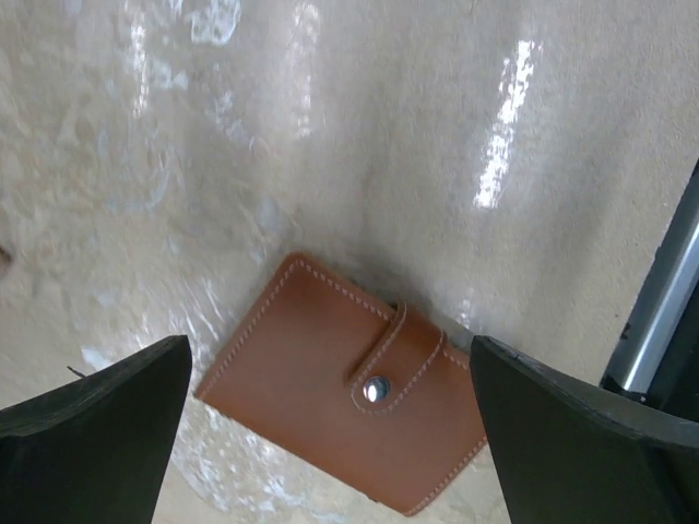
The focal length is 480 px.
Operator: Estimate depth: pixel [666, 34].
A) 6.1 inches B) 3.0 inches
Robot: A
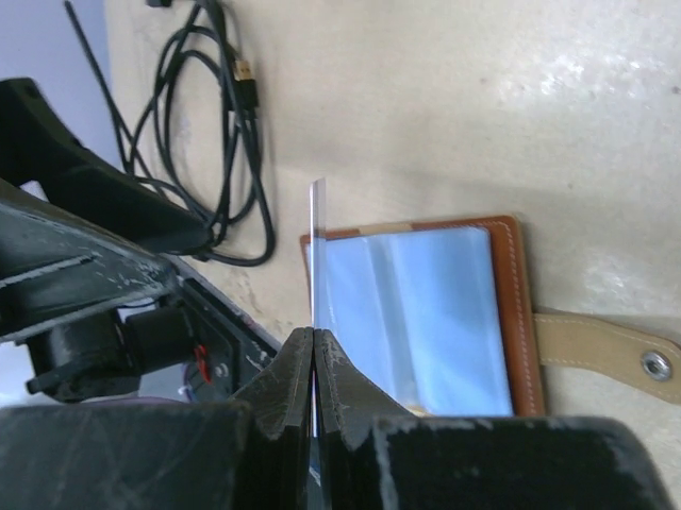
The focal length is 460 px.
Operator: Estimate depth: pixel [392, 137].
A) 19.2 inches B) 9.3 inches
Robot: B
